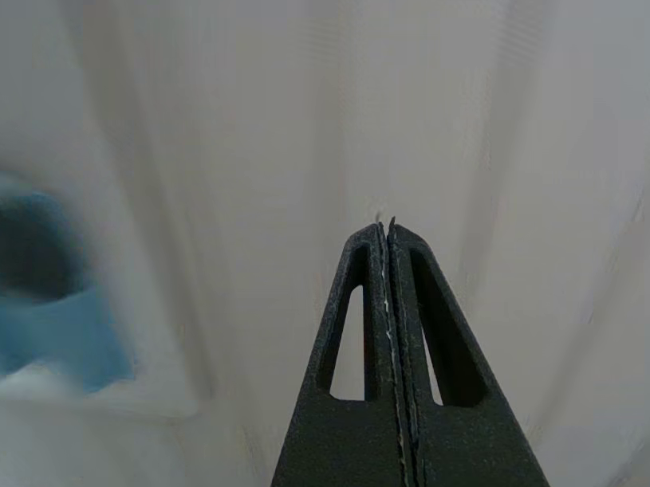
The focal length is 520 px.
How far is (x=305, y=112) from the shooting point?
1.307ft

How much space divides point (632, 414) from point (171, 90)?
1.848 feet

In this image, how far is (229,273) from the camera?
1.734 ft

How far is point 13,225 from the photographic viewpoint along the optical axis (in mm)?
482

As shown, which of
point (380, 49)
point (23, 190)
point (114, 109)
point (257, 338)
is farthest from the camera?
point (257, 338)

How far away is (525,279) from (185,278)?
1.084 ft

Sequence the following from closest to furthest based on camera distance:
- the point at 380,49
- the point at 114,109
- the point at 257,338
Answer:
the point at 380,49 → the point at 114,109 → the point at 257,338

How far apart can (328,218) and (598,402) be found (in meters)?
0.364

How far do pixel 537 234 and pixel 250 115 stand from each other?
249mm

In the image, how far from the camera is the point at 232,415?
0.709m

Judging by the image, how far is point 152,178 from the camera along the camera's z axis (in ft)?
1.518

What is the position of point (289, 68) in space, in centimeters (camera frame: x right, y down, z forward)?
(-2.4, -12.3, 37.7)

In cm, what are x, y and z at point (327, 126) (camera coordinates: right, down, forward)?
(0.3, -8.8, 40.2)

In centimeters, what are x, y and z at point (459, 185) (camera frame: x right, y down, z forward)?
(10.7, -4.6, 41.4)

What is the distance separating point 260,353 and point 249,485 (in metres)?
0.356

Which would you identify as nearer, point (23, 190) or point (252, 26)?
point (252, 26)

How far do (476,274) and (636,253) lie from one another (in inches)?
5.07

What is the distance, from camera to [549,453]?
2.084 ft

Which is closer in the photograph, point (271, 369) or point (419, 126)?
point (419, 126)

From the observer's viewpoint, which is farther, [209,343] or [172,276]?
[209,343]

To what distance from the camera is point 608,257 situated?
1.422 feet

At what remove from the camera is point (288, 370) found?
0.619 m

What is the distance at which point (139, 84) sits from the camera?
1.332 ft
